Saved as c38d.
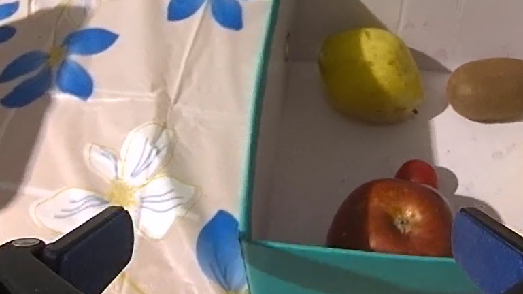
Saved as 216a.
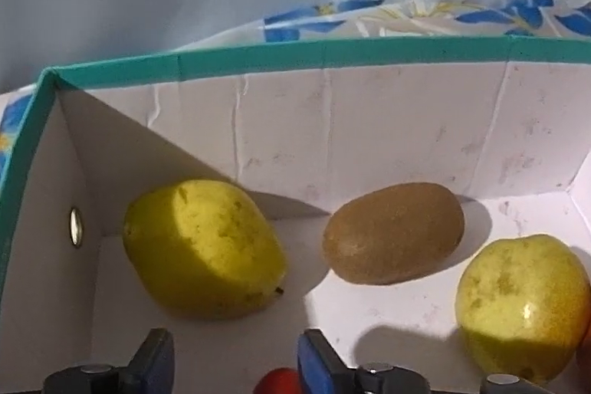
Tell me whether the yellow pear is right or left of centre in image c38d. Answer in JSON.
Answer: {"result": "right"}
